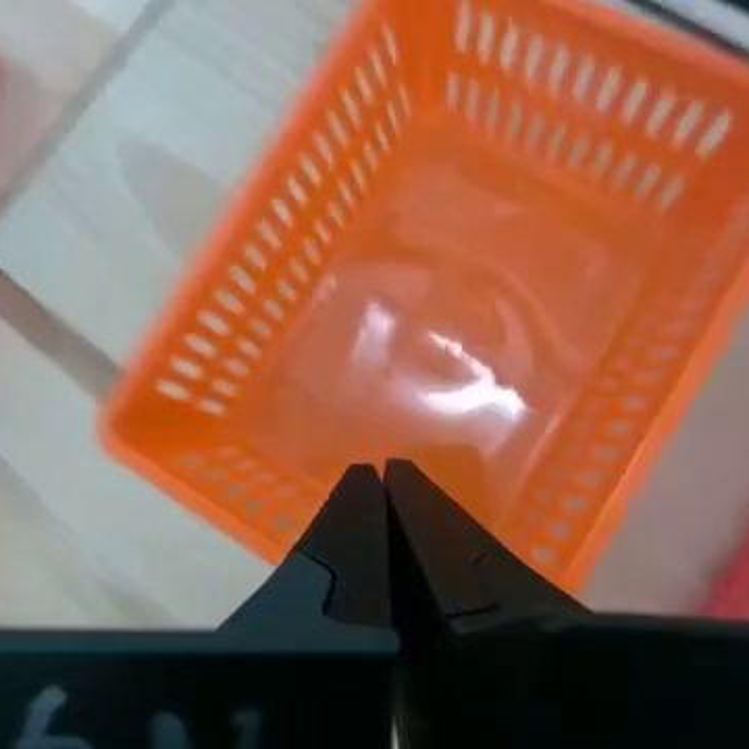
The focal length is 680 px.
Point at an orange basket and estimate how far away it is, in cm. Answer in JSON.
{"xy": [469, 290], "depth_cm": 21.1}
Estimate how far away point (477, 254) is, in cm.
21.2
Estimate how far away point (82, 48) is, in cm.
29.8
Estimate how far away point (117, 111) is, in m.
0.237
